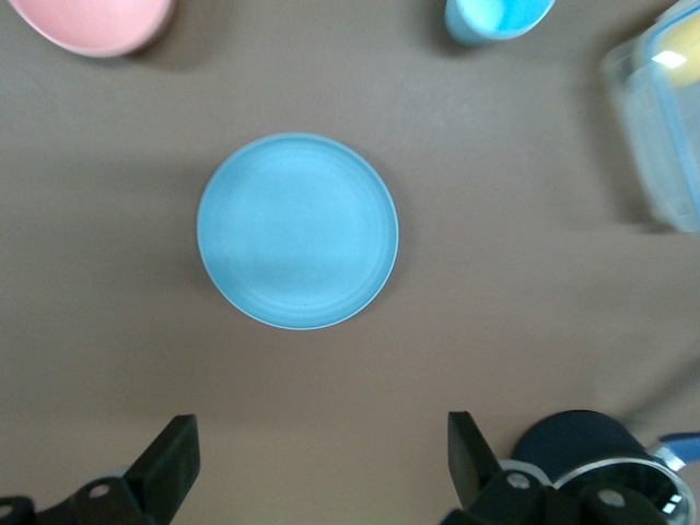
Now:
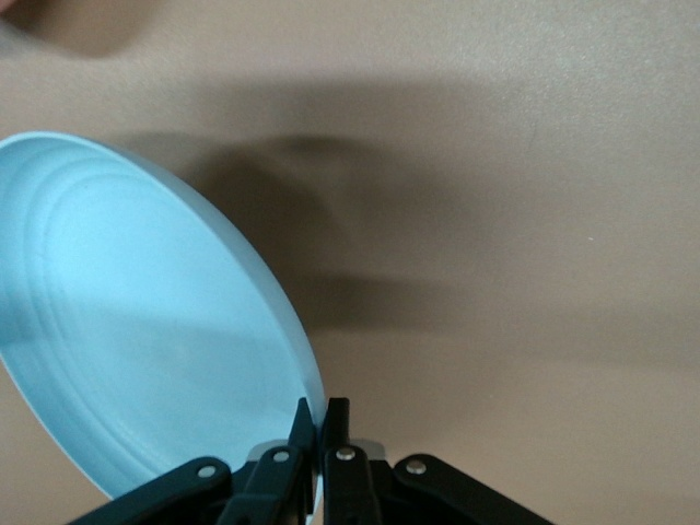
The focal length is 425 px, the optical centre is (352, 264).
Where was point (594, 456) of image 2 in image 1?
[449, 294]
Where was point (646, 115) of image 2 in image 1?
[452, 109]
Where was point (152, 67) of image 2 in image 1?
[213, 75]
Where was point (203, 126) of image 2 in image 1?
[240, 108]
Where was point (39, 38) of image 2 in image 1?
[147, 56]
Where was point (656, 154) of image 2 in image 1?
[458, 127]
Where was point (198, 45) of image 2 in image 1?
[241, 66]
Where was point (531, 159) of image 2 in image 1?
[405, 128]
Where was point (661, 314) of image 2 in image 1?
[470, 206]
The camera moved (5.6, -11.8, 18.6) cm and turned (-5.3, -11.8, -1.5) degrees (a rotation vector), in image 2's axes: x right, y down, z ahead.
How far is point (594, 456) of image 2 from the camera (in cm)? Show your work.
Same point in image 1: (449, 294)
Lens distortion: small
Without the rotation = (449, 294) rotated by (5.3, 11.8, 1.5) degrees = (546, 259)
Disparity in y = 259 - 456 = -197 px
Pixels from centre = 259 - 264 = -5 px
Depth = (focal length · move down - pixels from centre · move ahead) / disparity = (425 · (-11.8) - (-5) · 18.6) / (-197) = (-5015 - (-93)) / (-197) = -4922 / (-197) = 25.0 cm
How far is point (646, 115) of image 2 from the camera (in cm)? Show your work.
Same point in image 1: (452, 109)
Lens distortion: small
Without the rotation = (452, 109) rotated by (5.3, 11.8, 1.5) degrees = (562, 53)
Disparity in x = 562 - 646 = -84 px
Pixels from centre = 562 - 352 = 210 px
Depth = (focal length · move right - pixels from centre · move ahead) / disparity = (425 · 5.6 - 210 · 18.6) / (-84) = (2380 - 3906) / (-84) = -1526 / (-84) = 18.2 cm
